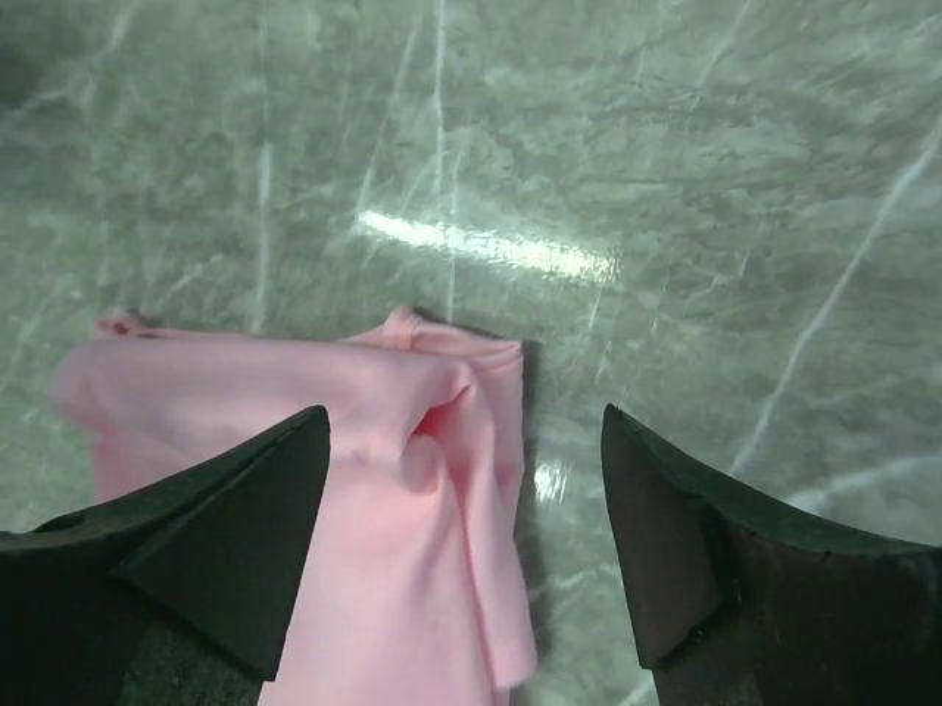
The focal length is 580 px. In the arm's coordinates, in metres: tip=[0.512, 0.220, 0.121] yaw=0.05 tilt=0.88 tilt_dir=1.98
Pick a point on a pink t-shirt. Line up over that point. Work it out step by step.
Pink t-shirt: pixel (414, 614)
Going straight down, the gripper lands at: (567, 379)
Error right in the image ≈ -0.056 m
Error up in the image ≈ -0.099 m
Image right, in the arm's axes = (cos(yaw), sin(yaw)) = (cos(0.05), sin(0.05)) = (0.999, 0.050)
Image up, in the arm's axes = (-sin(yaw), cos(yaw)) = (-0.050, 0.999)
Move = error right · image right + error up · image up = -0.056 · (0.999, 0.050) + (-0.099) · (-0.050, 0.999) = (-0.051, -0.102) m
Goal = tip + move = (0.512, 0.220) + (-0.051, -0.102) = (0.461, 0.118) m
Distance to move = √((-0.051)² + (-0.102)²) = 0.114 m
Lined up to begin with (within 0.02 m)? 0.114 ≥ 0.02, so no
